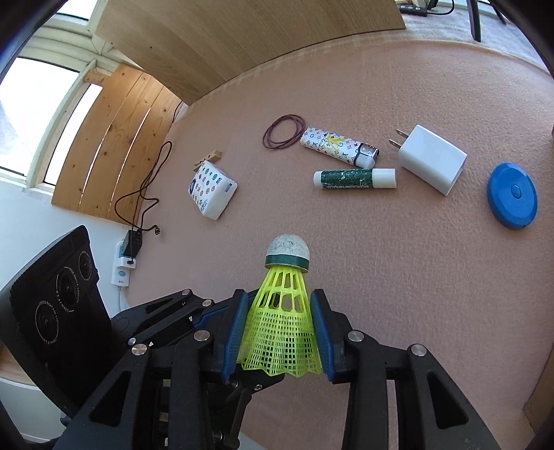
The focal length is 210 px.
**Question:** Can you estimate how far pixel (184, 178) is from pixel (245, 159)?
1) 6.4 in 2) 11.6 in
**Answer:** 1

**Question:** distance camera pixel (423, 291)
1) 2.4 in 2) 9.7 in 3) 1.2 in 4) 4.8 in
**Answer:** 4

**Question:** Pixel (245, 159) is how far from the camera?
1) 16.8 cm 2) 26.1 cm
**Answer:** 2

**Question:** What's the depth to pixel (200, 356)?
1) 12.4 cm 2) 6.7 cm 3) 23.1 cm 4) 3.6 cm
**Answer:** 2

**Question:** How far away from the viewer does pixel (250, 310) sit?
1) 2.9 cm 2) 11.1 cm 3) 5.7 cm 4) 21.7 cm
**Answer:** 2

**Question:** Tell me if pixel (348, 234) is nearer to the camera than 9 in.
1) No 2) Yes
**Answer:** 2

